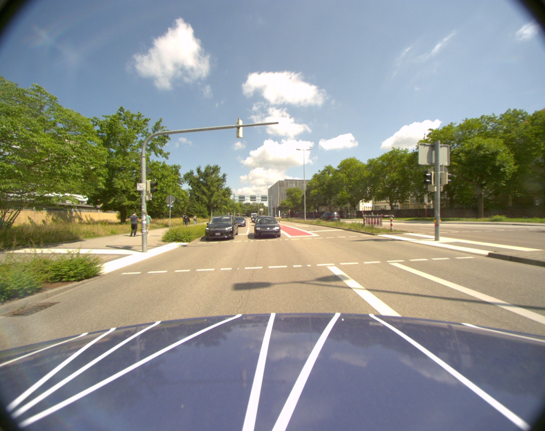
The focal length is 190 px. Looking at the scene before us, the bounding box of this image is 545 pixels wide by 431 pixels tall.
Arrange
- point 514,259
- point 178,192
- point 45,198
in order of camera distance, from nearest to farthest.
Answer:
point 514,259 → point 45,198 → point 178,192

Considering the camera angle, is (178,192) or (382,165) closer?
(178,192)

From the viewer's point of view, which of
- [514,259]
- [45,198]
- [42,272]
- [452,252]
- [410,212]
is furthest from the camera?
[410,212]

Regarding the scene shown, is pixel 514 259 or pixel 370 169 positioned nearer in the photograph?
pixel 514 259

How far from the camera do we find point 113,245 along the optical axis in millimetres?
10595

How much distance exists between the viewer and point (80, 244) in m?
10.8

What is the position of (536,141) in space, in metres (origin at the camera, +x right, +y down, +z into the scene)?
(38.75, -11.23, 28.26)

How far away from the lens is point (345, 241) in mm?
10693

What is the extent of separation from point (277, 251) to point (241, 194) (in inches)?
1929

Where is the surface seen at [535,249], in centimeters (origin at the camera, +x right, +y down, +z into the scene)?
(977, 118, 714)

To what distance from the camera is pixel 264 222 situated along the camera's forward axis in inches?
600

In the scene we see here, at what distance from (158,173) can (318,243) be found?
20.1 meters

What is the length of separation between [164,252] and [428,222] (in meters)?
29.1

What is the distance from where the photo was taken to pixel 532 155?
31.9 meters

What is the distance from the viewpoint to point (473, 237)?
10418 mm

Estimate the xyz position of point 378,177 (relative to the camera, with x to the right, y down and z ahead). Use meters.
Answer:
(24.61, -9.42, 44.84)

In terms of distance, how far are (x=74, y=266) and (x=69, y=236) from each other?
969 centimetres

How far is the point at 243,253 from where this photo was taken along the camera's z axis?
330 inches

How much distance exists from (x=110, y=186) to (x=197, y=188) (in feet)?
127

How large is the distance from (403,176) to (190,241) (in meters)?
45.1

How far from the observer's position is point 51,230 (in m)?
11.6

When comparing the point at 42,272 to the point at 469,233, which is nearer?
the point at 42,272

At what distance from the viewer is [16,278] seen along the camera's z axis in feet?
12.4
